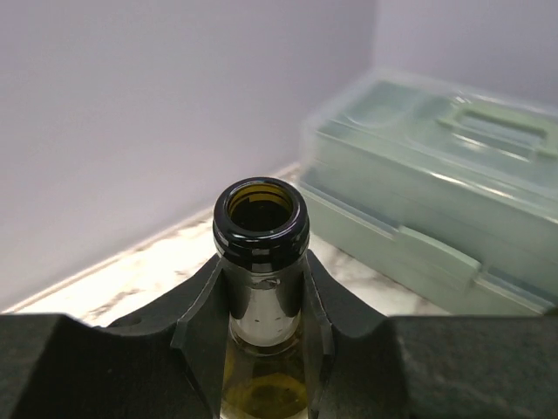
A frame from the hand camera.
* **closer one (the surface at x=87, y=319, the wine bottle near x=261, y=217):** the wine bottle near x=261, y=217
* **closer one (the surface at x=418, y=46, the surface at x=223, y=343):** the surface at x=223, y=343
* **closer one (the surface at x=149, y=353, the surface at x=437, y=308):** the surface at x=149, y=353
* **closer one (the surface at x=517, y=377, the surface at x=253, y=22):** the surface at x=517, y=377
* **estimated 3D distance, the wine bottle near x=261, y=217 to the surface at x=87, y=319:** 50.0 cm
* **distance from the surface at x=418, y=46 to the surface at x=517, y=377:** 64.9 cm
